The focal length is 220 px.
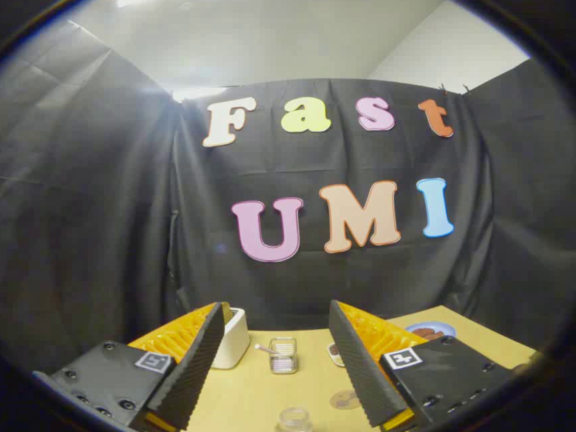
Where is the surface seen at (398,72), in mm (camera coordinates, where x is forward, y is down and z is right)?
(1109, -1206, 815)

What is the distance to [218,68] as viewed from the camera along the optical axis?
1.086 meters

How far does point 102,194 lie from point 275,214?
2.189 feet

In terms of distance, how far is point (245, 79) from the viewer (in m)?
1.218

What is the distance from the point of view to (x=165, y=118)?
34.26 inches

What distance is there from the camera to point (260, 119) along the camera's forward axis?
945mm

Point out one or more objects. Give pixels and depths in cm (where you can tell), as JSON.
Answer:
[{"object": "coaster", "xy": [344, 400]}, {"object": "table", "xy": [249, 400]}, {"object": "spoon-like stick", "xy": [263, 349], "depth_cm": 44.0}, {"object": "small clear glass cup", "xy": [294, 426]}, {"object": "white box", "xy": [234, 339], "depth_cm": 46.5}, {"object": "small dish", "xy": [335, 353]}]

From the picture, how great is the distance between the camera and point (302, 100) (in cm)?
95.2

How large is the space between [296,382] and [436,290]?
76.3cm

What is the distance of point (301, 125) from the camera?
931 millimetres

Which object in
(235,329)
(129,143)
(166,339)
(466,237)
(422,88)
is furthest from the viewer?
(422,88)

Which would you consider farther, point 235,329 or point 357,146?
point 357,146

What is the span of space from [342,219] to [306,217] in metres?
0.142

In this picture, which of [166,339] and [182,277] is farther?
[182,277]

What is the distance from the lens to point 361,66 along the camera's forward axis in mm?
1198

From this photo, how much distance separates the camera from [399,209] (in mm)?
846

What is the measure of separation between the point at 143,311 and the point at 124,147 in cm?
73.8

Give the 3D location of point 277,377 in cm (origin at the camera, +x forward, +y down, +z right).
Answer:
(40.0, 45.5, -2.1)
